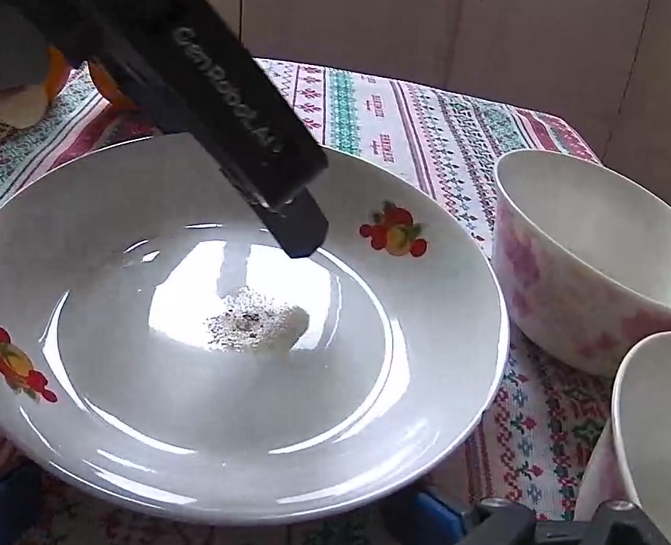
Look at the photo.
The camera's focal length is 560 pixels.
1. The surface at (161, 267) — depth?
That's 0.219 m.
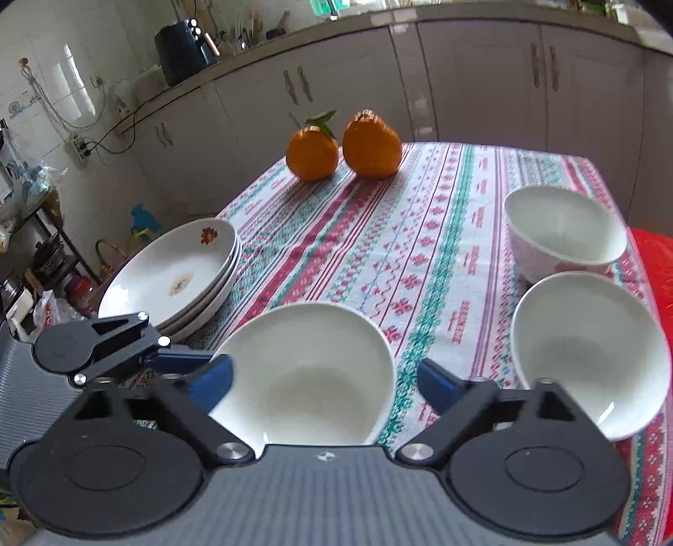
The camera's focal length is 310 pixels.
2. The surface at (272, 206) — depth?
That's 0.435 m.
